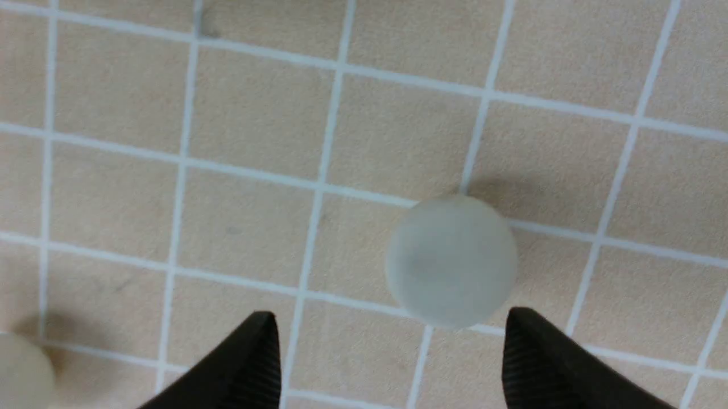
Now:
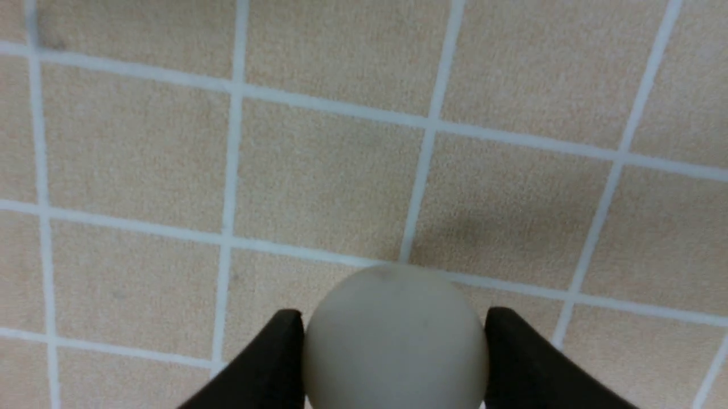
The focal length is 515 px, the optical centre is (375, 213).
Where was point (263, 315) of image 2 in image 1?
[343, 250]
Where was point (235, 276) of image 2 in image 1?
[326, 217]
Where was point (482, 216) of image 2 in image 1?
[525, 169]
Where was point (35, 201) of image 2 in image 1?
[177, 152]
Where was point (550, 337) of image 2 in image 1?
[582, 276]
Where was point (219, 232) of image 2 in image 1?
[315, 179]
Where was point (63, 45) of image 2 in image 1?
[217, 34]
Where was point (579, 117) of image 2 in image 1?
[603, 89]
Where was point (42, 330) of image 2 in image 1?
[165, 260]
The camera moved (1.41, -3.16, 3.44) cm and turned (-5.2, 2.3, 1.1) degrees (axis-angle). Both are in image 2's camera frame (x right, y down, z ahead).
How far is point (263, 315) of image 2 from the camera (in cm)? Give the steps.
Same point in image 1: (343, 250)
Lens distortion: small
Corrected for the turn = (343, 250) rotated by (5.2, -2.3, -1.1) degrees = (323, 204)
Disparity in y = 204 - 315 = -111 px
Pixels from centre = 204 - 213 = -9 px
Depth = (focal length · move down - pixels from centre · move ahead) / disparity = (515 · (-3.16) - (-9) · 3.44) / (-111) = (-1627.4 - (-30.96)) / (-111) = -1596.44 / (-111) = 14.4 cm
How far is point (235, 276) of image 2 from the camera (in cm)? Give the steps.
Same point in image 1: (326, 217)
Lens distortion: small
Corrected for the turn = (326, 217) rotated by (5.2, -2.3, -1.1) degrees = (304, 171)
Disparity in y = 171 - 276 = -105 px
Pixels from centre = 171 - 213 = -42 px
Depth = (focal length · move down - pixels from centre · move ahead) / disparity = (515 · (-3.16) - (-42) · 3.44) / (-105) = (-1627.4 - (-144.48)) / (-105) = -1482.92 / (-105) = 14.1 cm
